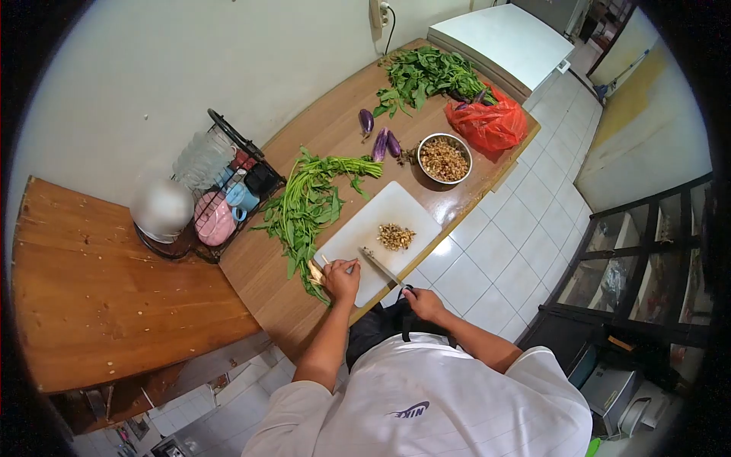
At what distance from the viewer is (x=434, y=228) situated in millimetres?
726

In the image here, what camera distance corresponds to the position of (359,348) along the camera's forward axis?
2.147 ft

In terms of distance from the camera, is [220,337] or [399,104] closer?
[220,337]

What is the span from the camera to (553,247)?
131.5 cm

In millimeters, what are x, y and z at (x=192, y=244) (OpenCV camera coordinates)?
(-677, 19, 749)

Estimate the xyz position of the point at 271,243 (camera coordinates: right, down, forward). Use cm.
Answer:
(-32.2, 1.3, 77.4)

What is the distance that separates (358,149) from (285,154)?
0.911 ft

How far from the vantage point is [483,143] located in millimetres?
683

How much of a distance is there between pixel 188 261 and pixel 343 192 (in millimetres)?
604

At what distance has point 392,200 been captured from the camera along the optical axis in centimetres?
74.6

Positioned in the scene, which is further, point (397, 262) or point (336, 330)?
point (397, 262)

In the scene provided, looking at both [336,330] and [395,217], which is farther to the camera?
[395,217]

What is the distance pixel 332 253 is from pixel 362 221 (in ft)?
0.454

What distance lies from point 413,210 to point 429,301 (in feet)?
0.974

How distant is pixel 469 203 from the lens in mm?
723

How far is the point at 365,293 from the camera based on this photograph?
0.718 meters

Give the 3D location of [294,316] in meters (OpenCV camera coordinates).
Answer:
(-0.232, 0.257, 0.739)

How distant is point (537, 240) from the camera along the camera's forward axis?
1352 mm

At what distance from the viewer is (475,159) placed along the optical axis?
2.368ft

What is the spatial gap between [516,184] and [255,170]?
64.56 inches

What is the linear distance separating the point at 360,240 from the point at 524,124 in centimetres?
72.0
